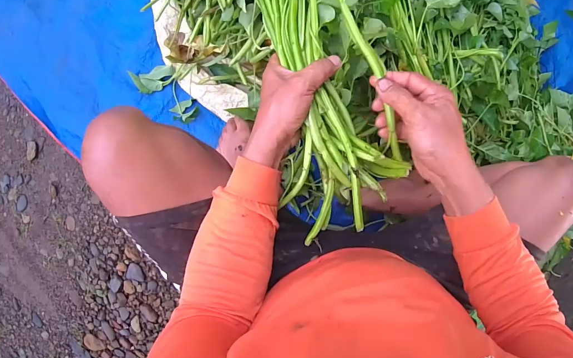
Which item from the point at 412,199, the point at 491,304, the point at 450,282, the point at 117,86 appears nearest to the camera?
the point at 491,304

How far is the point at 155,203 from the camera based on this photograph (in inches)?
14.62

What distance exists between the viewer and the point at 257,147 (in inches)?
15.87

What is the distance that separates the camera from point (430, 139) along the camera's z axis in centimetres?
33.4

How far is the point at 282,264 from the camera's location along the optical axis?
17.72 inches

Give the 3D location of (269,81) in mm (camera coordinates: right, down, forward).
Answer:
(-24, -123, 423)

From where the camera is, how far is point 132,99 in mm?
779

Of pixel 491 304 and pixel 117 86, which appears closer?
pixel 491 304

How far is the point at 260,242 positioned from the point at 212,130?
0.468 m

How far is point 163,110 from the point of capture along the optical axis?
778 mm

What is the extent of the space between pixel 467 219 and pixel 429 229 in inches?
7.62

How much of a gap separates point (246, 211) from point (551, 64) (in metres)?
0.977

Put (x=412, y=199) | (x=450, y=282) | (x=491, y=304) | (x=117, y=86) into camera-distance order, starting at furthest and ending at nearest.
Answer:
1. (x=117, y=86)
2. (x=412, y=199)
3. (x=450, y=282)
4. (x=491, y=304)

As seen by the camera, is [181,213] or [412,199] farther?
[412,199]

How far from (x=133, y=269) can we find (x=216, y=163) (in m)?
0.514

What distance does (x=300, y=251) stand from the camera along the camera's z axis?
1.529 ft

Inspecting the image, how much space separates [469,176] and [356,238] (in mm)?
226

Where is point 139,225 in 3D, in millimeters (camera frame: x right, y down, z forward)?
(-178, 58, 382)

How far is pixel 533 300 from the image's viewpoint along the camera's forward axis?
299mm

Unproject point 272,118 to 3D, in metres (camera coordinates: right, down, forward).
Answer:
(-0.017, -0.070, 0.398)

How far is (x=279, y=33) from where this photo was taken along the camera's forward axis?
1.363 feet

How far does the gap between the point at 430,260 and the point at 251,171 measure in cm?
29.9

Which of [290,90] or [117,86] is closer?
[290,90]
